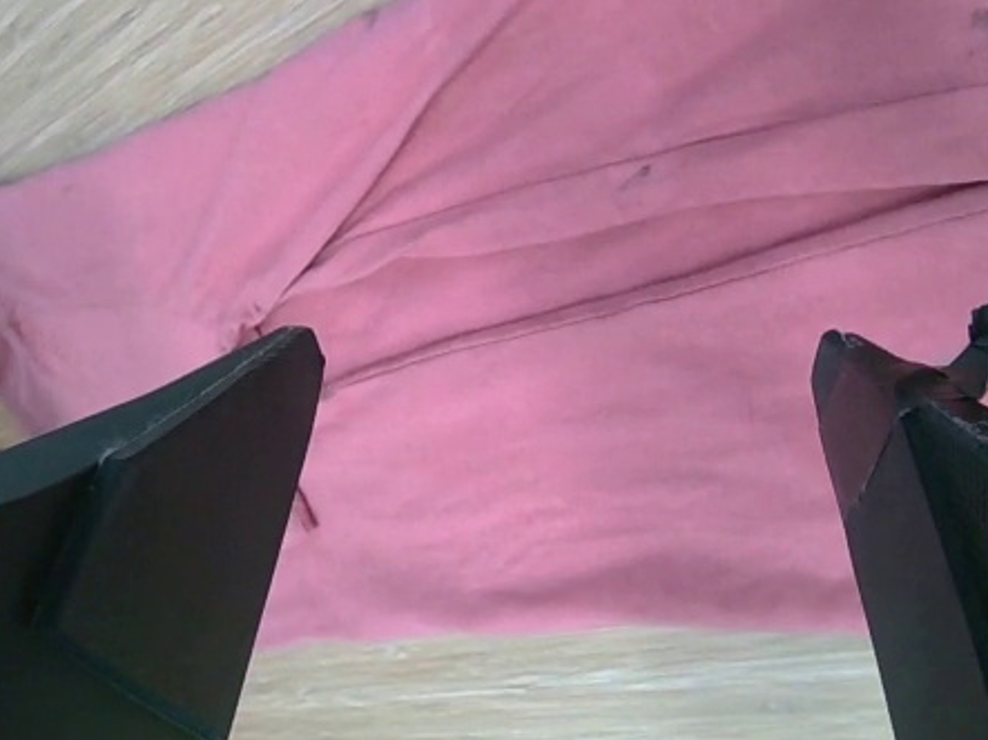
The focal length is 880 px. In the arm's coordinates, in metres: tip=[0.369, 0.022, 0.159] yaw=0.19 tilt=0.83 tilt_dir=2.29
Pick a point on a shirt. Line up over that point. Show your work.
Shirt: at (754, 152)
Where the gripper would land: (792, 228)
Offset right in the image ~ -0.013 m
Offset up in the image ~ 0.023 m
Image right, in the arm's axes = (cos(yaw), sin(yaw)) = (cos(0.19), sin(0.19)) = (0.982, 0.189)
Image up, in the arm's axes = (-sin(yaw), cos(yaw)) = (-0.189, 0.982)
Move = offset right * image right + offset up * image up = -0.013 * (0.982, 0.189) + 0.023 * (-0.189, 0.982) = (-0.017, 0.020) m
Goal = tip + move = (0.369, 0.022) + (-0.017, 0.020) = (0.352, 0.042) m
Length of the move = sqrt((-0.017)**2 + 0.020**2) = 0.026 m
Lined up before moving (within 0.02 m)? 0.026 >= 0.02, so no
